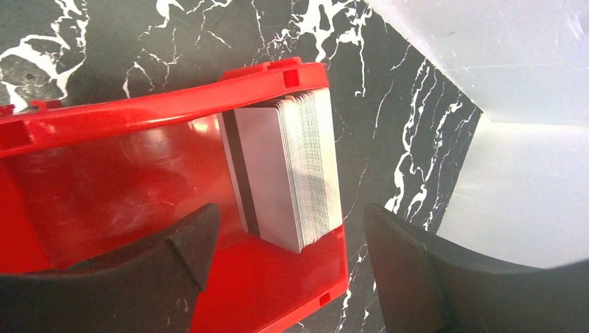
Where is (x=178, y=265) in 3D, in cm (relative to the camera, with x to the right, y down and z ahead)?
(-3.8, 3.1, 9.7)

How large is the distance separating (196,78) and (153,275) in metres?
0.13

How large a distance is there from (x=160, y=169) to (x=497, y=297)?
0.551 ft

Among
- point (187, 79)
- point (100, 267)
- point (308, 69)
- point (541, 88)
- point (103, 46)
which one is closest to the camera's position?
point (100, 267)

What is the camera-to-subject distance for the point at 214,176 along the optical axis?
192 mm

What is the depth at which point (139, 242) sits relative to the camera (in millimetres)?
95

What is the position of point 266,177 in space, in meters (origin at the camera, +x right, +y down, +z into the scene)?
(-0.016, 0.005, 0.171)

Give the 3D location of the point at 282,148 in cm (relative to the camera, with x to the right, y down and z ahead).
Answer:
(-0.6, -1.1, 15.3)

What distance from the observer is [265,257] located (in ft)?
0.62

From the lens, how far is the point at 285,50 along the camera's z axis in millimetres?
202

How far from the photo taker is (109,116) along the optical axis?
90 millimetres

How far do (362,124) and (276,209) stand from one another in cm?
12.2

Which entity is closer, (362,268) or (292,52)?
(292,52)

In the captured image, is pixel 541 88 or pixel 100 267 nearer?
pixel 100 267

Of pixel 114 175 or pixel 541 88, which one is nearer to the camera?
pixel 114 175

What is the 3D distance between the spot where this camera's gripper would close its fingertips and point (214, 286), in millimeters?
68

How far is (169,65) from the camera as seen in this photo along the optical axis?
0.17m

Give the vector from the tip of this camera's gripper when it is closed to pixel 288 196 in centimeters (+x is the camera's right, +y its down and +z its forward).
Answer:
(-0.2, -0.4, 1.4)

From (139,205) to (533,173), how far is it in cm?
38.4

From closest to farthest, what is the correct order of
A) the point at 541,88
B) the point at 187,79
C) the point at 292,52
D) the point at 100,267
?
1. the point at 100,267
2. the point at 187,79
3. the point at 292,52
4. the point at 541,88

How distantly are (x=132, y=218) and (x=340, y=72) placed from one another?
0.17 metres

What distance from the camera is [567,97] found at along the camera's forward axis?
0.27 metres

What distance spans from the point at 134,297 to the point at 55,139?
0.166 ft

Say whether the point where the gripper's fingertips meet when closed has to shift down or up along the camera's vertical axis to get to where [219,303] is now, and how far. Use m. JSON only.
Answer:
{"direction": "down", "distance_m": 0.051}

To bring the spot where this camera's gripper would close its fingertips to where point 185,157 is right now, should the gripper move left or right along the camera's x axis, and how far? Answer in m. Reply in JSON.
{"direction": "left", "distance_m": 0.064}

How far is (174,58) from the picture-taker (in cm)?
16.7

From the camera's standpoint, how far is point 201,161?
0.610ft
